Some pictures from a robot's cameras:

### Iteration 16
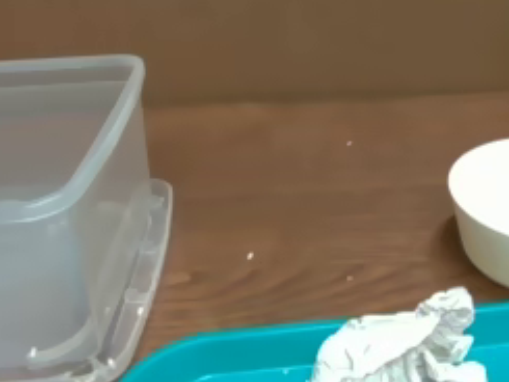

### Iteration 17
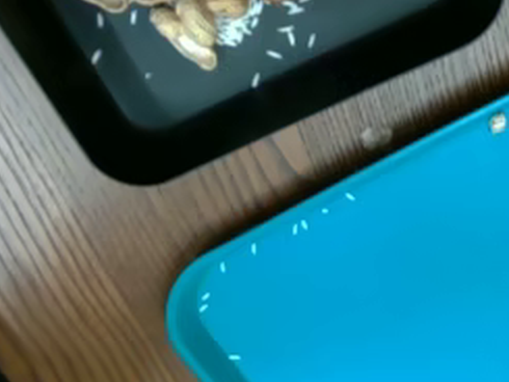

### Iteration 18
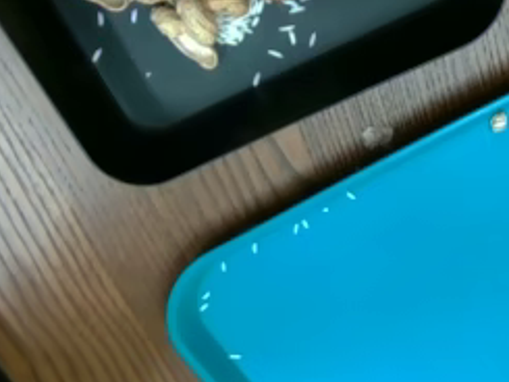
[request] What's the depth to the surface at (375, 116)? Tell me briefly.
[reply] Close to 32 cm.
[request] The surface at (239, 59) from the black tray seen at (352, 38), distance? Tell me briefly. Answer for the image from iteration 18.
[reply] Close to 5 cm.
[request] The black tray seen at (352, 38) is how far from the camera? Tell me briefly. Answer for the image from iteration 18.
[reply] Depth: 30 cm.
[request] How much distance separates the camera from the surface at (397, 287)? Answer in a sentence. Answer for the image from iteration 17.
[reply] That's 37 cm.
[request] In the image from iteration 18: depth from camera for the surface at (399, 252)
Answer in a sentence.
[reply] That's 35 cm.
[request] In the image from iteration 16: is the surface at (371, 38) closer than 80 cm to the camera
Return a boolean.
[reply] True
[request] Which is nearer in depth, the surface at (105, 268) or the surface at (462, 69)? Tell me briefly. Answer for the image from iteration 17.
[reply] The surface at (462, 69).
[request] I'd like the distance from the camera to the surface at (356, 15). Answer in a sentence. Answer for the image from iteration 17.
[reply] That's 30 cm.
